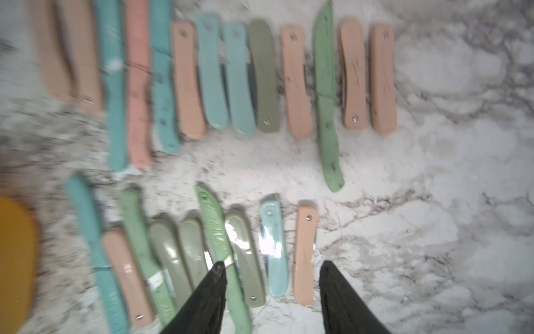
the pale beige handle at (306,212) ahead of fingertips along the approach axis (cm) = 9
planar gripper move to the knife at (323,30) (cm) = 5 right and 12 up
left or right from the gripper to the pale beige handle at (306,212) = right
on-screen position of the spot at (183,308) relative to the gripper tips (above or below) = below
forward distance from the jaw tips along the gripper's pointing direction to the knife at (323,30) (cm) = 16
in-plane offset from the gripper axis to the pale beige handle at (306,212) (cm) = 4 right and 4 down
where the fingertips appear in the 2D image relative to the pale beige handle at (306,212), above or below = below
